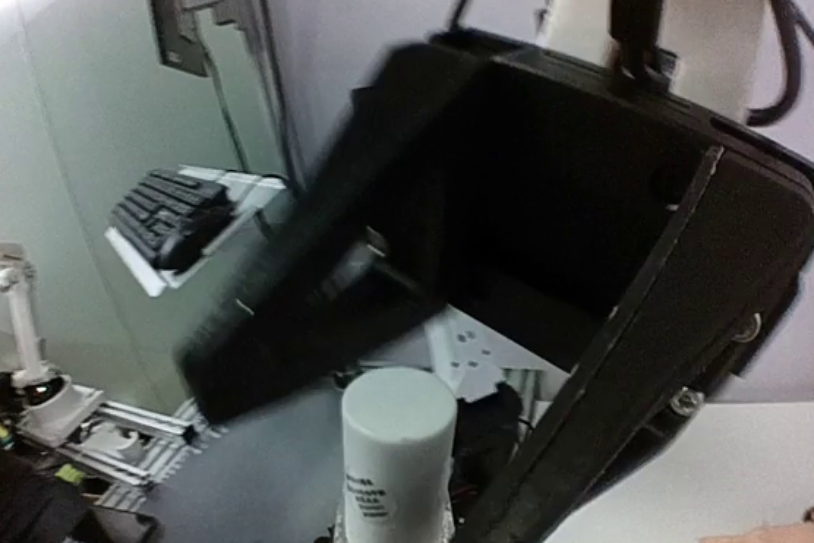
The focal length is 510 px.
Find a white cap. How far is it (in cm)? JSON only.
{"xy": [398, 412], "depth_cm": 6.6}
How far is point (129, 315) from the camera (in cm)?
154.5
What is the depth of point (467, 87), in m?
0.09
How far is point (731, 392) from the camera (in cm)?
60.5
